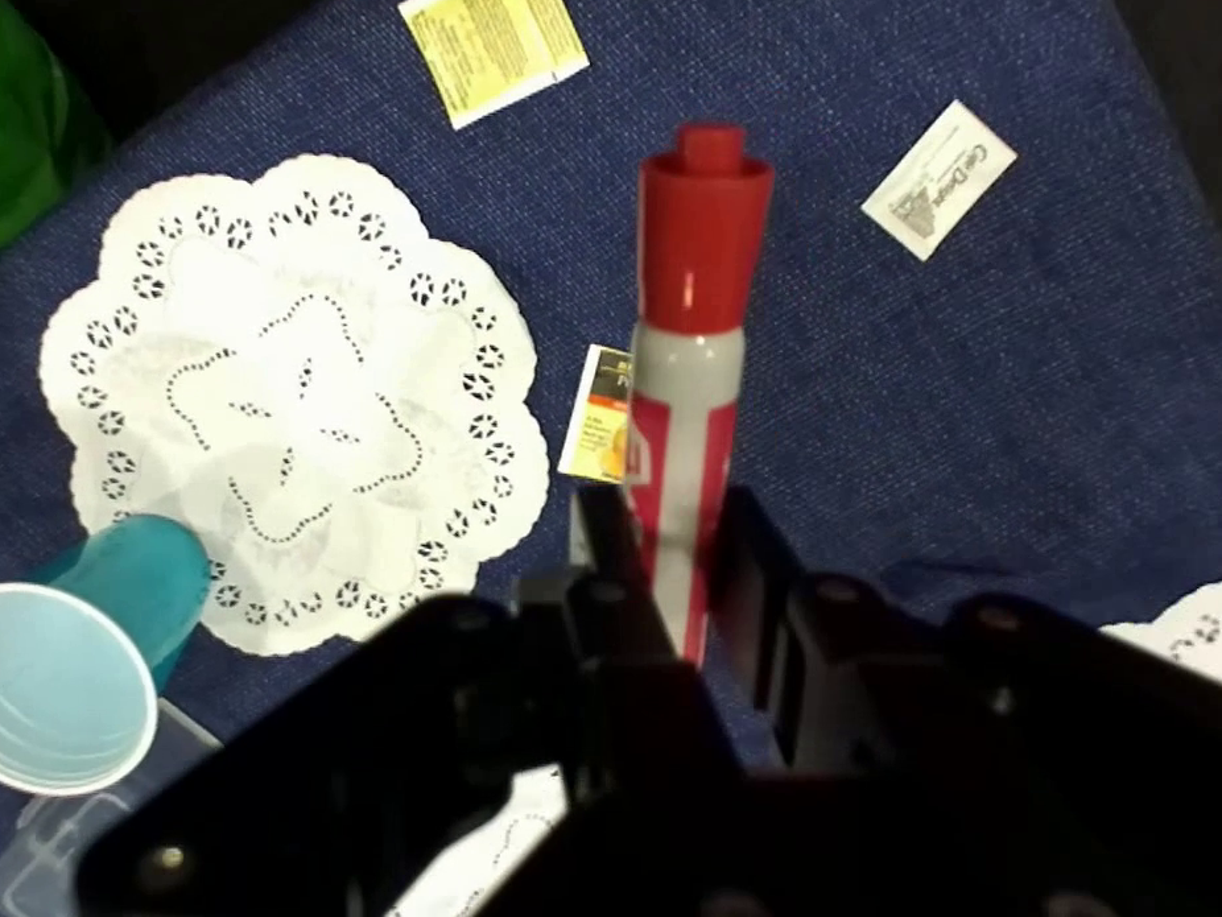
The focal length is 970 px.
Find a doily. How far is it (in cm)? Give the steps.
Position in the image: (288, 358)
Opposite edges: (73, 462), (529, 337)
Apparent size = √((529 − 73)² + (462 − 337)²) = 473 px
True size ≈ 23.2 cm
Distance = focal length × true size ÷ apparent size = 970 × 23.2 ÷ 473 = 47.6 cm
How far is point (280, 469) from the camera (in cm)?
47.1
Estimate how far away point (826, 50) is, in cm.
41.1
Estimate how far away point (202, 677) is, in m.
0.509
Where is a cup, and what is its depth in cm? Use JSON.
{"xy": [53, 648], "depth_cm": 40.9}
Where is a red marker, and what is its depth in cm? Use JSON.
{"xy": [705, 186], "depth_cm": 12.9}
